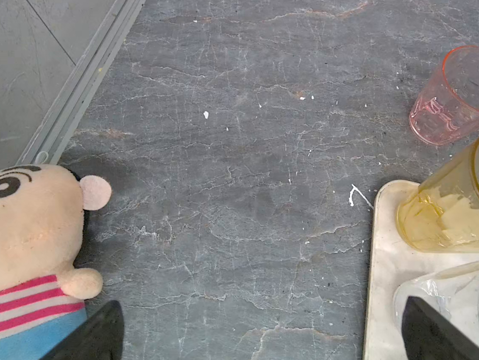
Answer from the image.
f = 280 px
Query: the depth at the striped doll at [3, 233] in millimeters? Just the number.
Result: 217
Query: distance left right from fingers to the striped doll at [3, 233] in millimeters? Just the number. Positive means right.
Result: -200
